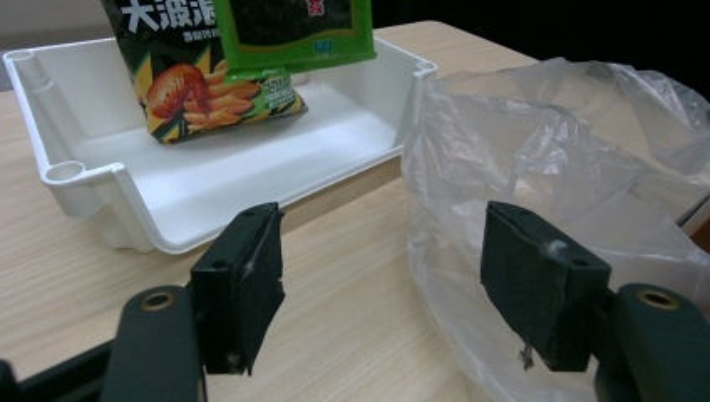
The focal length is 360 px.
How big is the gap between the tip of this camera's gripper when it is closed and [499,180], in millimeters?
98

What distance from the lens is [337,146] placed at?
357 mm

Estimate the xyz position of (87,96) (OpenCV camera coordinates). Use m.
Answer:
(-0.234, -0.092, 0.316)

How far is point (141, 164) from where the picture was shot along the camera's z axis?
0.31m

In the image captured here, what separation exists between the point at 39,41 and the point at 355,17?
1504 mm

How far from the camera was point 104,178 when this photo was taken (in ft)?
0.61

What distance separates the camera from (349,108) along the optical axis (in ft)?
1.36

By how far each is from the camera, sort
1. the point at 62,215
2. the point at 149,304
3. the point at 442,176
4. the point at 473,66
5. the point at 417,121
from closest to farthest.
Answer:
the point at 149,304 < the point at 442,176 < the point at 417,121 < the point at 62,215 < the point at 473,66

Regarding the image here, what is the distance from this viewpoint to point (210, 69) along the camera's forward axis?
29.6 centimetres

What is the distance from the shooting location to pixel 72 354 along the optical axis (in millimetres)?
193

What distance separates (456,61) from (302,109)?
0.29 m

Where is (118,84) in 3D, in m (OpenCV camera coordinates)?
(-0.214, -0.106, 0.325)

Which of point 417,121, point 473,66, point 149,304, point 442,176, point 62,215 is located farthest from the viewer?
point 473,66

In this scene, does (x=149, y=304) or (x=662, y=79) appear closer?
(x=149, y=304)

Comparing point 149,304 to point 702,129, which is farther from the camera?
point 702,129

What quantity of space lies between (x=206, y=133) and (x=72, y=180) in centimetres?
18.6

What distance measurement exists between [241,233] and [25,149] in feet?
1.16

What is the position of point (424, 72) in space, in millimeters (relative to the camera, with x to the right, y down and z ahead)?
(59, -110, 309)

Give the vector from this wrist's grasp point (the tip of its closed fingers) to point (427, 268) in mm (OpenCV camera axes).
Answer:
(36, 35, 114)

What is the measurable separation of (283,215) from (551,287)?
0.23 meters

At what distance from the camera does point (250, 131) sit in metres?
0.36

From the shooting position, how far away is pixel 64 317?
0.681 ft

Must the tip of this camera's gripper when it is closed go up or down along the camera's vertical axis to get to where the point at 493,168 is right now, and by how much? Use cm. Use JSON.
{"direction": "up", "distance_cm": 2.5}

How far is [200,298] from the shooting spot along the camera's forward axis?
0.07 meters

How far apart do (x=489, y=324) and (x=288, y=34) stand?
23.0cm

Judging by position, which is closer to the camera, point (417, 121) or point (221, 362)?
point (221, 362)

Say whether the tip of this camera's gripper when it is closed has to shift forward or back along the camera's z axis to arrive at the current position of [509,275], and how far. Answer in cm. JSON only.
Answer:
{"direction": "back", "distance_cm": 2.8}
